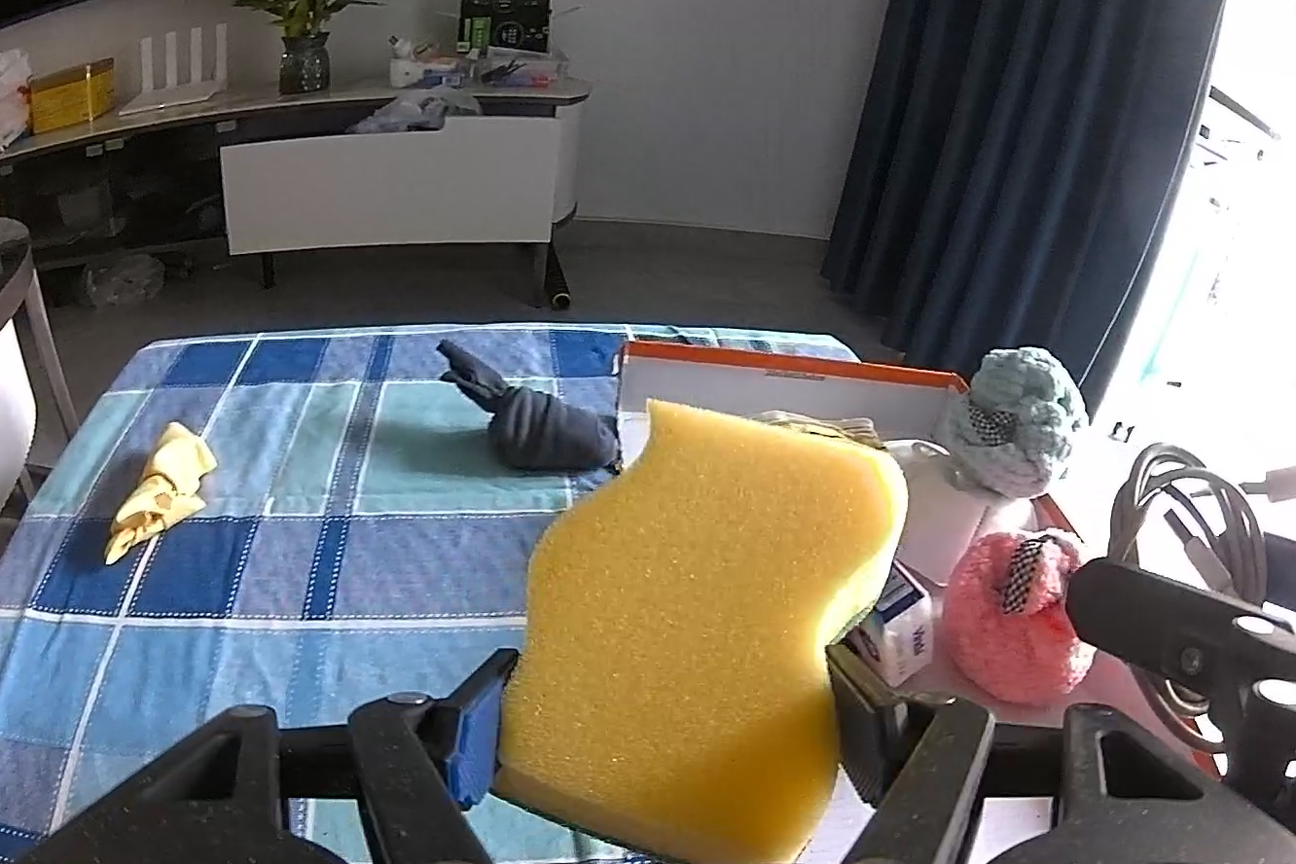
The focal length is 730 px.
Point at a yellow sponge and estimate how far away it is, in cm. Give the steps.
Position in the image: (714, 613)
Endpoints: (526, 588), (827, 670)
Size in pixels = √((827 - 526)² + (670 - 588)²) = 312 px
Real size ≈ 5.9 cm
Distance from the camera = focal length · real size / size in pixels = 730 · 5.9 / 312 = 13.8 cm
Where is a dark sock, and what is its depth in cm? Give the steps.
Position in the image: (542, 428)
Endpoints: (501, 463), (535, 390)
Size in pixels = √((535 - 501)² + (463 - 390)²) = 81 px
Real size ≈ 4.3 cm
Distance from the camera = focal length · real size / size in pixels = 730 · 4.3 / 81 = 38.8 cm
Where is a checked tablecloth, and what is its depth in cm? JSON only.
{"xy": [284, 516], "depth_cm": 33.6}
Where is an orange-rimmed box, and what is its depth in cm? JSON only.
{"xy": [773, 365], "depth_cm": 44.0}
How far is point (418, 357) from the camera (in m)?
0.475
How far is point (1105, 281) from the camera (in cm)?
89.7
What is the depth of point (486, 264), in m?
1.519
